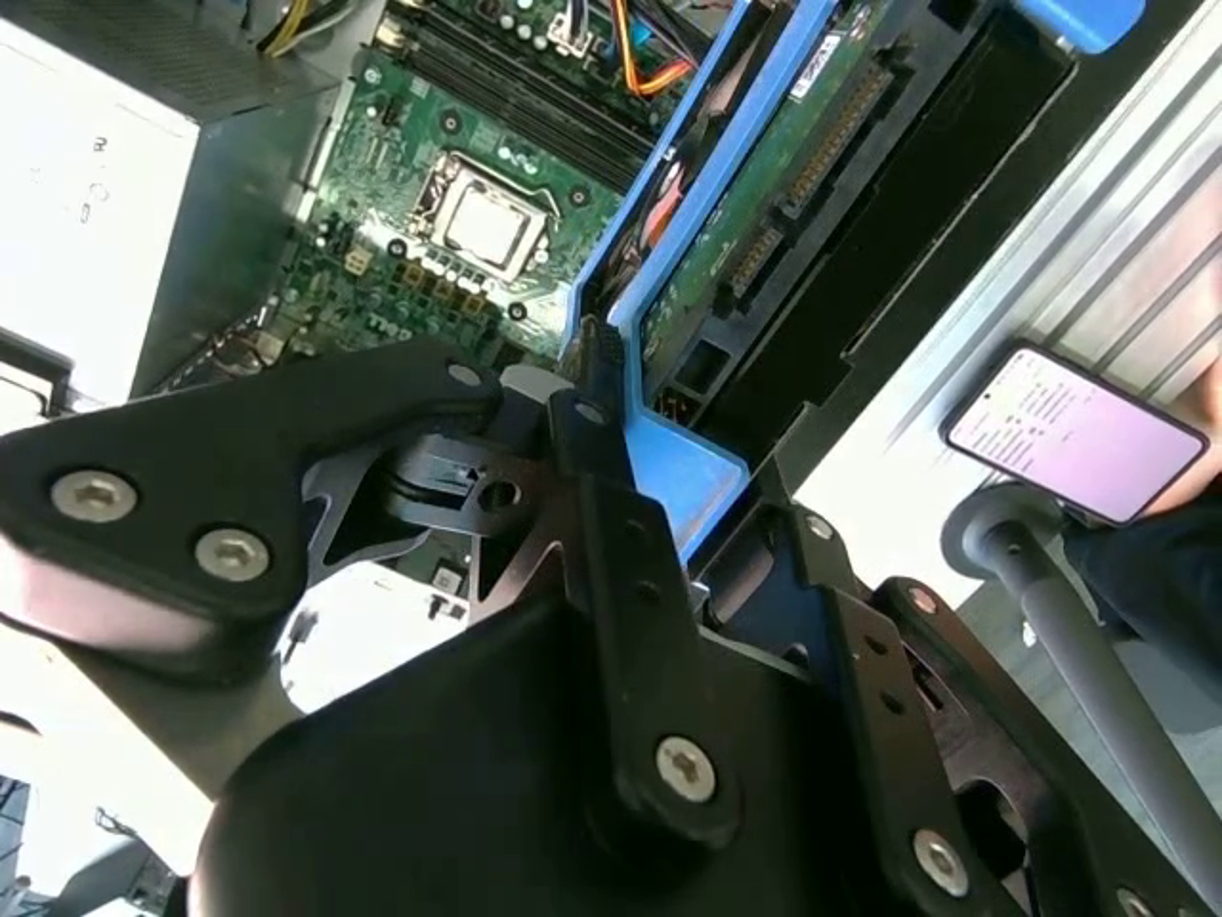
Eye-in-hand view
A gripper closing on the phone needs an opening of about 79 mm.
